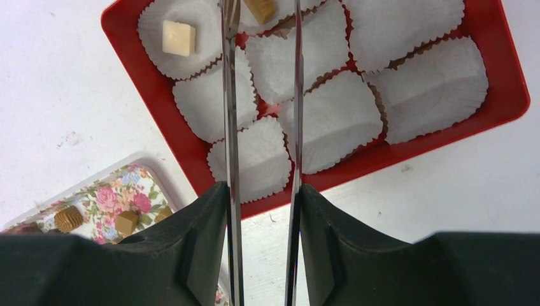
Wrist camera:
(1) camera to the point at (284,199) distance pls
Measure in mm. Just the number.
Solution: 260
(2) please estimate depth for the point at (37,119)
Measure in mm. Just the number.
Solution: 325
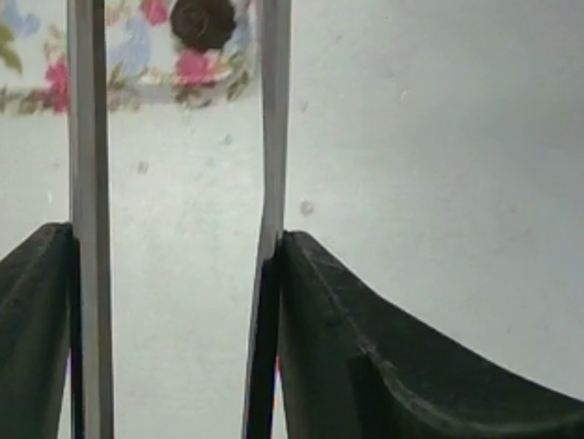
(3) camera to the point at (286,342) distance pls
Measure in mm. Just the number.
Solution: 122
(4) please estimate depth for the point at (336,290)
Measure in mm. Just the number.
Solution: 109
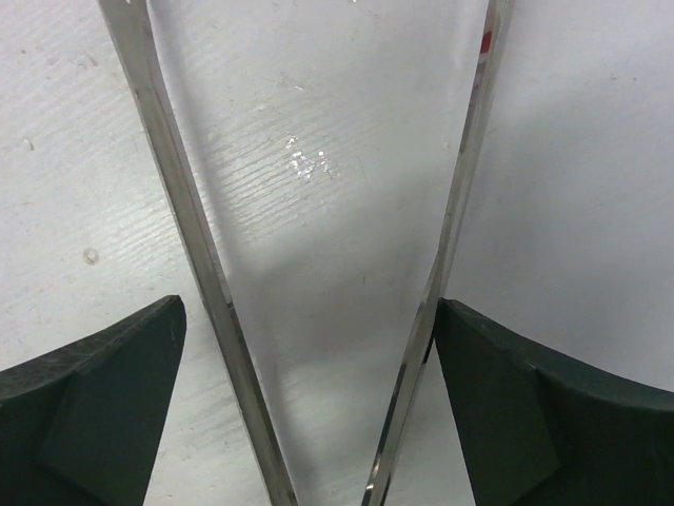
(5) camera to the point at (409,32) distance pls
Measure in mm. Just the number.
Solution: 150
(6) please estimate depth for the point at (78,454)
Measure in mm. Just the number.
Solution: 82
